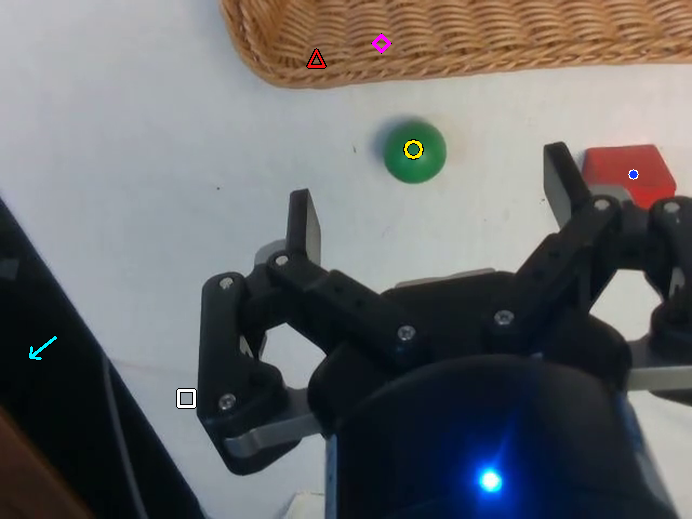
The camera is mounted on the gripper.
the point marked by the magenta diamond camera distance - 15.0 inches
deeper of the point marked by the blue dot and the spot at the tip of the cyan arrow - The spot at the tip of the cyan arrow
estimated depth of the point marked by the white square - 28.4 inches
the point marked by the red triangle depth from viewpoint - 14.9 inches
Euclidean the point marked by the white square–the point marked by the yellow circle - 16.4 inches
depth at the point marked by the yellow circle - 17.5 inches
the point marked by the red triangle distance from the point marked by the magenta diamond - 1.5 inches
